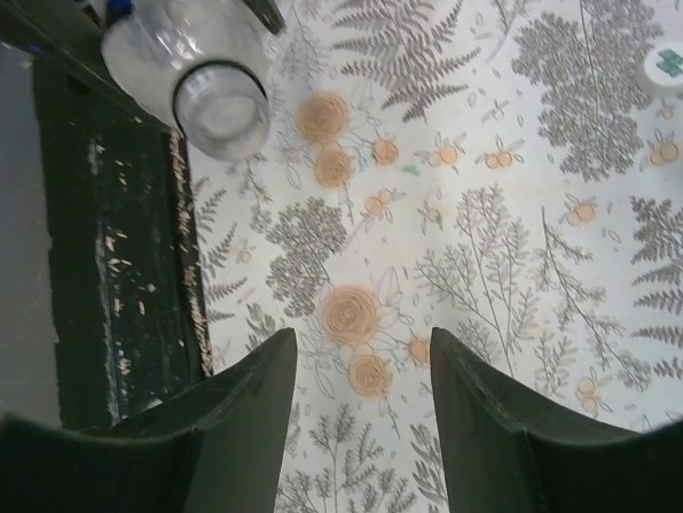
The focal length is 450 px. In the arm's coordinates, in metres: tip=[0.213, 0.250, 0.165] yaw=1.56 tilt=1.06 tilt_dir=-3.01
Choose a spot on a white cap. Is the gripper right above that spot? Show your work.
White cap: pixel (668, 69)
Going straight down, the gripper lands at: (419, 349)
Error right in the image ≈ 0.153 m
Error up in the image ≈ 0.164 m
Image right, in the arm's axes = (cos(yaw), sin(yaw)) = (cos(1.56), sin(1.56)) = (0.011, 1.000)
Image up, in the arm's axes = (-sin(yaw), cos(yaw)) = (-1.000, 0.011)
Move = error right × image right + error up × image up = 0.153 × (0.011, 1.000) + 0.164 × (-1.000, 0.011) = (-0.162, 0.155) m
Goal = tip + move = (0.213, 0.250) + (-0.162, 0.155) = (0.051, 0.405) m
Distance to move = √((-0.162)² + 0.155²) = 0.224 m
Lined up (within 0.02 m)? 0.224 ≥ 0.02, so no
